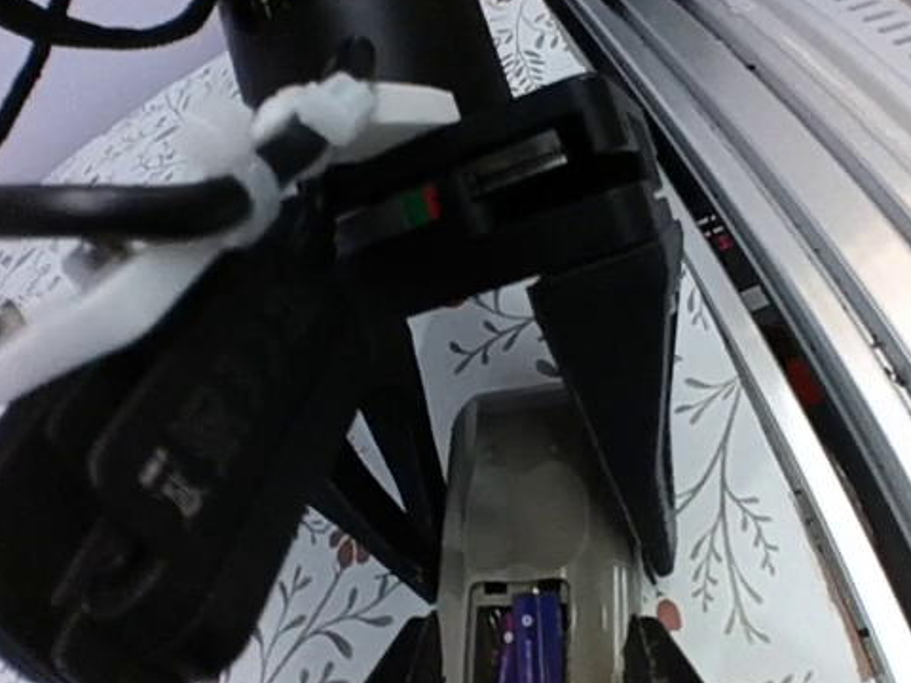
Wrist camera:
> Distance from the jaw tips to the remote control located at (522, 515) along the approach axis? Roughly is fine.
Around 5 centimeters forward.
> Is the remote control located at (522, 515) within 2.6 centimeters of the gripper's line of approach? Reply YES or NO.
YES
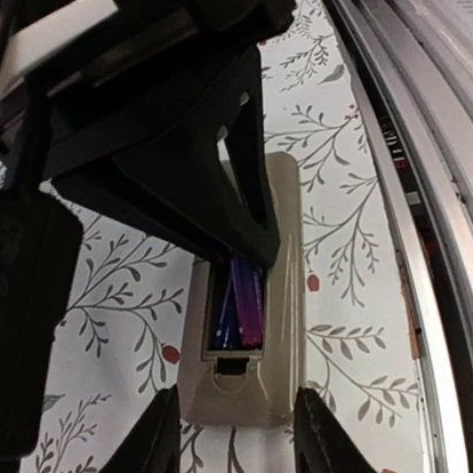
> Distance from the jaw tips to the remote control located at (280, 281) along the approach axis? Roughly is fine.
Around 6 centimeters forward.
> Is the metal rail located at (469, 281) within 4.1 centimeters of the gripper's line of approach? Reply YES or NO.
NO
